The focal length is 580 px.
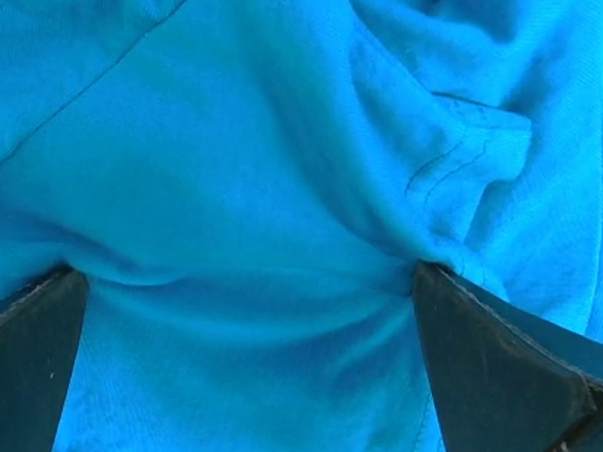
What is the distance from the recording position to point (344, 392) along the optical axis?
0.160m

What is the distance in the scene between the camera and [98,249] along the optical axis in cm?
13.4

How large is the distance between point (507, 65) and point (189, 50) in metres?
0.073

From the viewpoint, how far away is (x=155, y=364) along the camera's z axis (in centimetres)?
14.9

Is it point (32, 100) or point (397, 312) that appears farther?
point (397, 312)

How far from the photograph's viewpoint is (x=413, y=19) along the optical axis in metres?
0.129

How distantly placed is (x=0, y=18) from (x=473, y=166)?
0.112 m

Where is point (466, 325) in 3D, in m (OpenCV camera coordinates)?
(0.032, 0.019, 0.116)

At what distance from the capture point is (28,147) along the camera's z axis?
12.4 cm

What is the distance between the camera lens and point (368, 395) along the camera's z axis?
0.525 ft

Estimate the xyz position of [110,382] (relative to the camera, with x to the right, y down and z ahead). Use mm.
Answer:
(-50, 41, 146)

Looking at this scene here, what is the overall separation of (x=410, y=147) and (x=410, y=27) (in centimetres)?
2.7

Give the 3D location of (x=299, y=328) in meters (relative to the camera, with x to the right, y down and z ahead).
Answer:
(-0.001, 0.027, 0.154)

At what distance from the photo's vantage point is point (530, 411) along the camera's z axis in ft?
0.297

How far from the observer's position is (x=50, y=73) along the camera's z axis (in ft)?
0.400

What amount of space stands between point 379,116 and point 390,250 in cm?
3.4

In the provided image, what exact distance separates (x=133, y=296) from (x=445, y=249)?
0.256 feet

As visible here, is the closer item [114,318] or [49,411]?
[49,411]

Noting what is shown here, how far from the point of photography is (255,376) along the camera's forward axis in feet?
0.512

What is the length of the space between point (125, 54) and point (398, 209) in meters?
0.072
